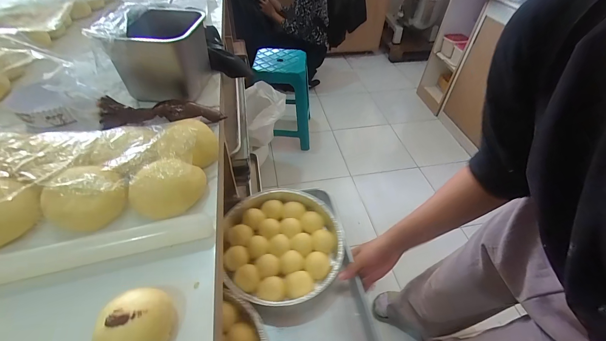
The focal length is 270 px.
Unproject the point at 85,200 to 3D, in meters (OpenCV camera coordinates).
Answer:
(-0.213, 0.030, 0.266)

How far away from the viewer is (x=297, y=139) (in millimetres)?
1581

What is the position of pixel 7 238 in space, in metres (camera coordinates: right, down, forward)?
(-0.290, 0.067, 0.266)

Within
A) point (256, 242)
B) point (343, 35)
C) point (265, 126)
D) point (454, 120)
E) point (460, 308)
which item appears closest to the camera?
point (256, 242)

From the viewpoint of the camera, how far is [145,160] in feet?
0.970

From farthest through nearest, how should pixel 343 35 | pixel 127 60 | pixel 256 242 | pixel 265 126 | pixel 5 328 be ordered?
1. pixel 343 35
2. pixel 265 126
3. pixel 256 242
4. pixel 127 60
5. pixel 5 328

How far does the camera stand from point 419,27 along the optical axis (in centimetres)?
218.5

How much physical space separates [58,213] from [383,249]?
0.432m

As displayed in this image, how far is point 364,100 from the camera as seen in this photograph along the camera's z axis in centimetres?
200.2

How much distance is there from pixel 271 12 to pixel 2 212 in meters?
1.795

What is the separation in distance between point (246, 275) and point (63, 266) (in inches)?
10.18

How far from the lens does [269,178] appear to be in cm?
138.9

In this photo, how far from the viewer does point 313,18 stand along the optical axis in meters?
1.620

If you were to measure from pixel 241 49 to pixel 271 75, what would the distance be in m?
0.415

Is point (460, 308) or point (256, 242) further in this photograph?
point (460, 308)

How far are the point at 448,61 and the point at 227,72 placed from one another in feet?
5.086

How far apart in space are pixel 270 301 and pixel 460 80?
1690 millimetres

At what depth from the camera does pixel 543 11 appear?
0.203 meters

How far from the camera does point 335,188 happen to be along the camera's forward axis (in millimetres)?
1373

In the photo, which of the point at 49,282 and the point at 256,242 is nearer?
the point at 49,282

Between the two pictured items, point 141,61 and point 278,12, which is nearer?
point 141,61

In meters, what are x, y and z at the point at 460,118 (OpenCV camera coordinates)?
(0.996, -0.327, 1.717)

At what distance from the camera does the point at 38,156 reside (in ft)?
0.943
